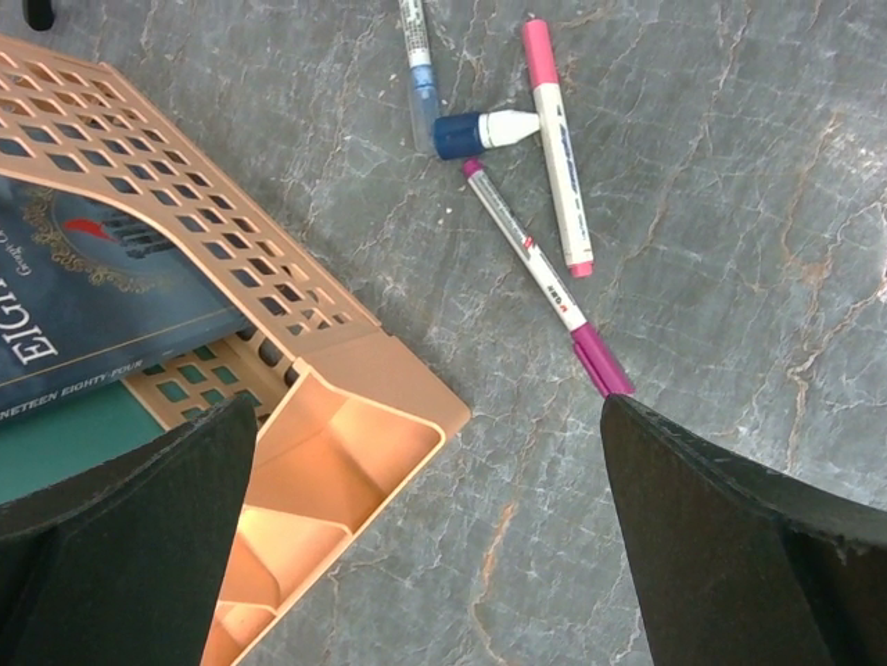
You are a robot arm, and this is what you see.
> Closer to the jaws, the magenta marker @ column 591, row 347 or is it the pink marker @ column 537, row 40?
the magenta marker
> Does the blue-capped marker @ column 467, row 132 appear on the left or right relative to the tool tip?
right
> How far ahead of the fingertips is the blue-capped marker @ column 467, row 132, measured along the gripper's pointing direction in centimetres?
about 18.0 centimeters
